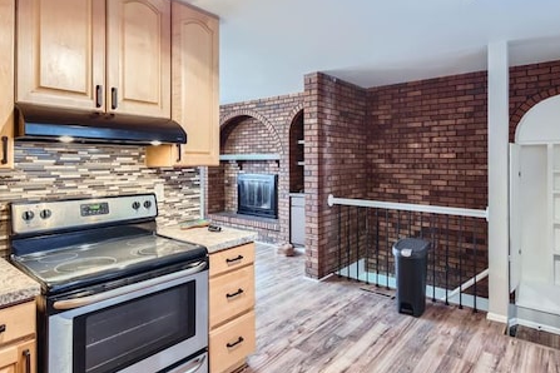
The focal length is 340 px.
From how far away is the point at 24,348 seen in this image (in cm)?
148

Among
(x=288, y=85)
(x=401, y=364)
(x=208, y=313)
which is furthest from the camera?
(x=288, y=85)

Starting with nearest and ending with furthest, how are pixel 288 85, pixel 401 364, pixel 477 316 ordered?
pixel 401 364 < pixel 477 316 < pixel 288 85

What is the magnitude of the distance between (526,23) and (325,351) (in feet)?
9.59

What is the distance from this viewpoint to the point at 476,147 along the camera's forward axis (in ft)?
13.1

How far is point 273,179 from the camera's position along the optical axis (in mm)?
6033

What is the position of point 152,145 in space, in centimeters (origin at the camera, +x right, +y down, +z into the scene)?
(-87, -29, 239)

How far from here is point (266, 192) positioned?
6167 millimetres

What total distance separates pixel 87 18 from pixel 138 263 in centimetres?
134

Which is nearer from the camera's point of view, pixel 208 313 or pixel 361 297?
pixel 208 313

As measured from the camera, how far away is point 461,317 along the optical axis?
3.22 m

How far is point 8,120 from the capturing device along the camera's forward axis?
1.65 m

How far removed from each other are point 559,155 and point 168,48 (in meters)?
4.15

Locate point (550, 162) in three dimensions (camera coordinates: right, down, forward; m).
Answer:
(2.98, -0.27, 3.62)

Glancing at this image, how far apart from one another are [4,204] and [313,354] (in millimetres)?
2176

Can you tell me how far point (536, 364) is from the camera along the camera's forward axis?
2464 mm

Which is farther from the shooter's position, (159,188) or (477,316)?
(477,316)

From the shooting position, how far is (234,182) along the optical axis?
673 cm

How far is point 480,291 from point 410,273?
4.94 feet

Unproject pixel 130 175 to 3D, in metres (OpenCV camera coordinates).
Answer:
(-1.00, -0.08, 2.39)

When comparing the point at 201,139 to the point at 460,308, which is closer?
the point at 201,139

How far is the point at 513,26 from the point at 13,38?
323cm

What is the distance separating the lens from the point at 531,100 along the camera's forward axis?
353 centimetres
